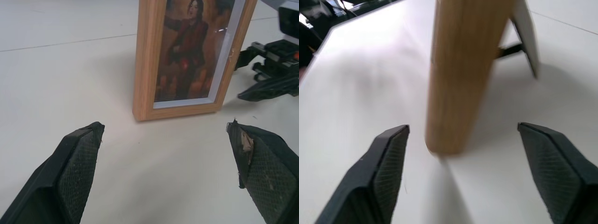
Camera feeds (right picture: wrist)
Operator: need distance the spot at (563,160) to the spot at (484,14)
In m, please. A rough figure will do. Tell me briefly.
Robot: Estimated: 0.06 m.
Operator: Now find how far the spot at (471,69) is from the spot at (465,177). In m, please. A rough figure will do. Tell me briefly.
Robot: About 0.07 m.
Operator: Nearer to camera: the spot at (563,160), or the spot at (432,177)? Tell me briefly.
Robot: The spot at (563,160), I think.
